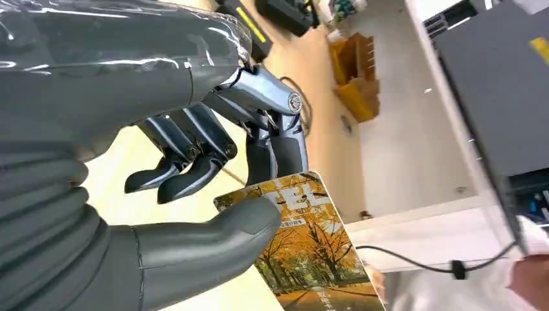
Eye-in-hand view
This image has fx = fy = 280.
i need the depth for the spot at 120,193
23.6 cm.
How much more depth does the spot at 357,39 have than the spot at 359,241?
35.4 cm.
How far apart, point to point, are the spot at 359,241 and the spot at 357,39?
61.2 cm.
